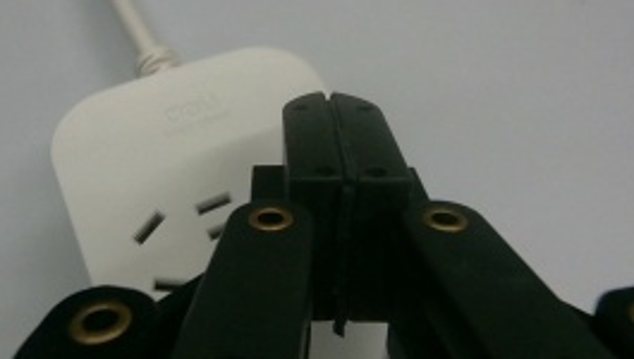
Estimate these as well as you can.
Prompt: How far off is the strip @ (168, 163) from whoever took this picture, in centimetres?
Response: Approx. 11.6 centimetres.

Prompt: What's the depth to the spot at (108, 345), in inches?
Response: Approx. 2.2 inches.

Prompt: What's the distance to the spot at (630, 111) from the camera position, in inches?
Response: Approx. 7.4 inches.

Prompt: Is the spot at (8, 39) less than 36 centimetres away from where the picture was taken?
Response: Yes.

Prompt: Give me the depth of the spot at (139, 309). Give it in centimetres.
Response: Approx. 6.2 centimetres.

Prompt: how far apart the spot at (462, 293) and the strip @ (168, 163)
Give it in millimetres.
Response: Approx. 75 millimetres.

